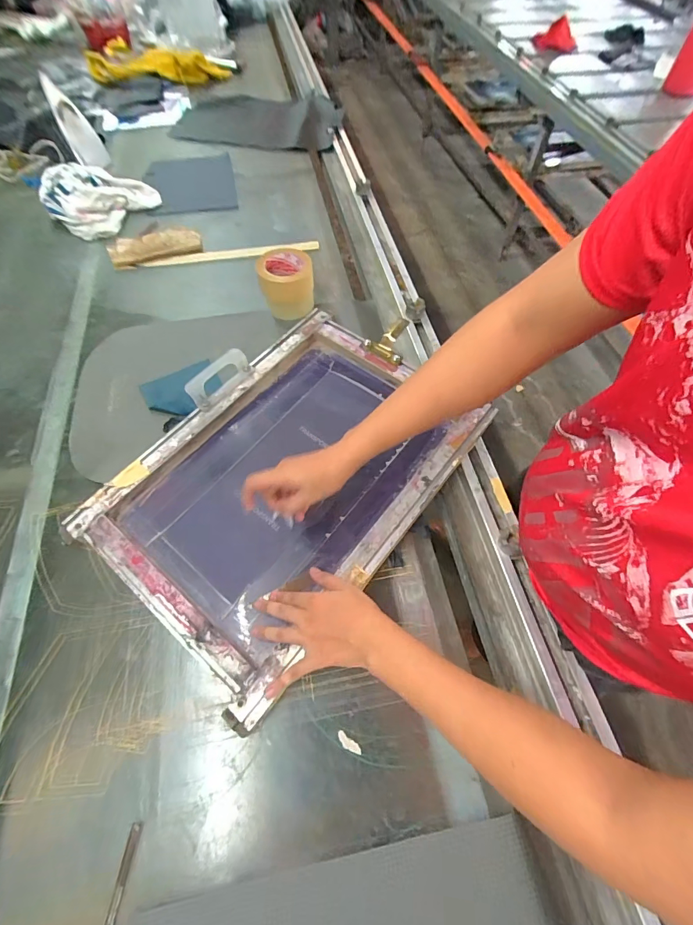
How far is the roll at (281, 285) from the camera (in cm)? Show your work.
Edge pixels: (284, 249), (284, 321)
Physical span ≈ 15.1 cm
Apparent span = 321 - 249 = 72 px
Focal length ≈ 400 px
Depth = focal length * physical span / apparent span = 400 * 15.1 / 72 = 83.9 cm
